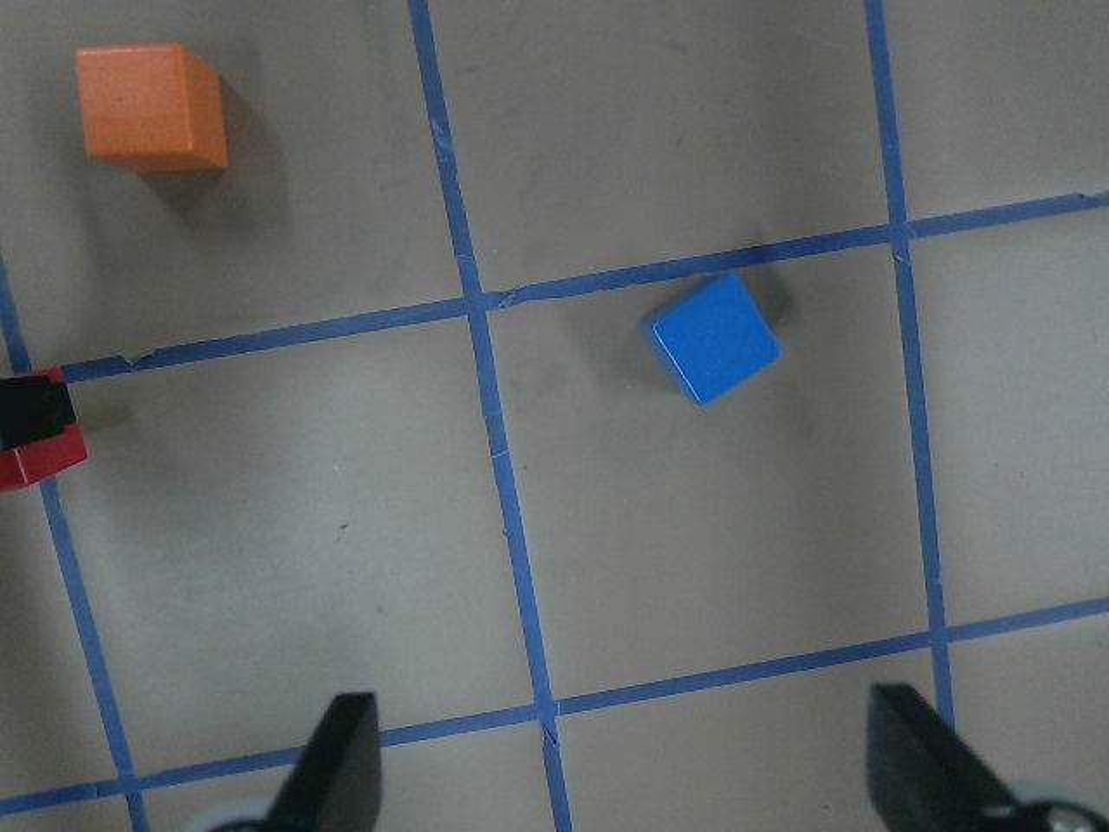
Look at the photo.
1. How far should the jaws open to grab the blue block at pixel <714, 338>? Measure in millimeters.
53 mm.
